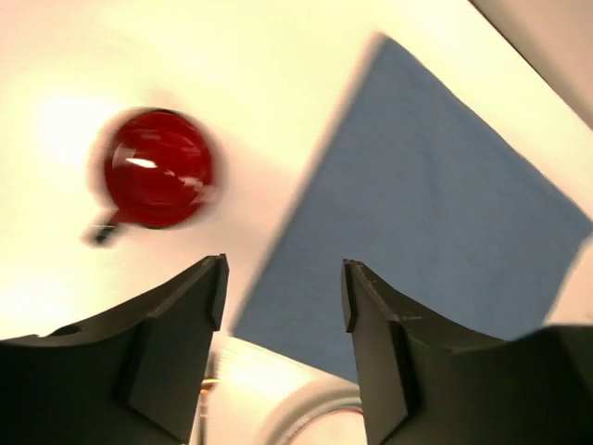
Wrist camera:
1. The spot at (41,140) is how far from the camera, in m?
It's 0.306 metres away.
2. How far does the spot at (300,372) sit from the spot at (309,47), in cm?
That's roughly 36.6 centimetres.
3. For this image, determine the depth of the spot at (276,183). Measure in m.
Its depth is about 0.385 metres.
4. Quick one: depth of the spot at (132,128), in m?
Approximately 0.250 metres.
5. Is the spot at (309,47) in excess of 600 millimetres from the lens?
nope
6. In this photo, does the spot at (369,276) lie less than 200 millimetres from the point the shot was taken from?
yep
